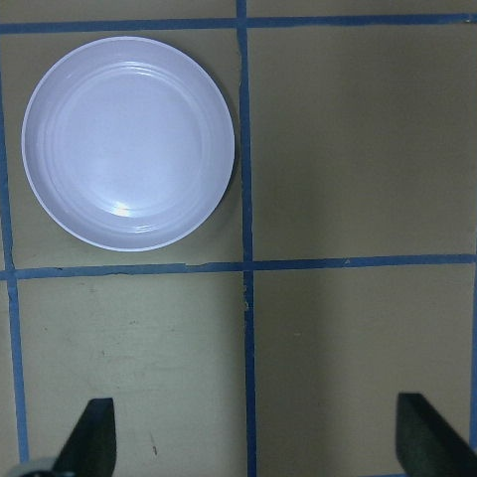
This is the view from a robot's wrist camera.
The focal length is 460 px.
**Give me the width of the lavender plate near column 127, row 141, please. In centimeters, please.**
about 20.1 cm

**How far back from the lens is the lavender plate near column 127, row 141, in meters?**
about 0.453 m

